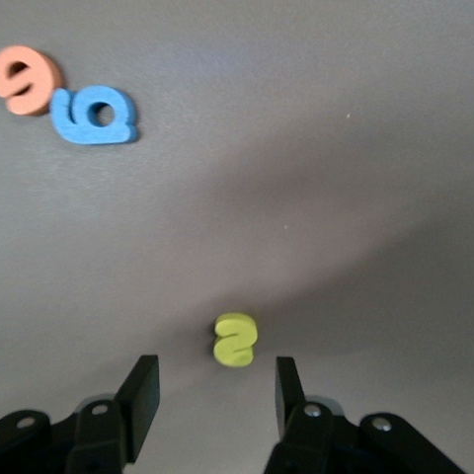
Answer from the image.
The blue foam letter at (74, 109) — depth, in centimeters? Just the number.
15.9
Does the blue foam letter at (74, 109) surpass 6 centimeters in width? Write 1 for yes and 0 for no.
0
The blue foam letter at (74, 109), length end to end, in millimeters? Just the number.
35
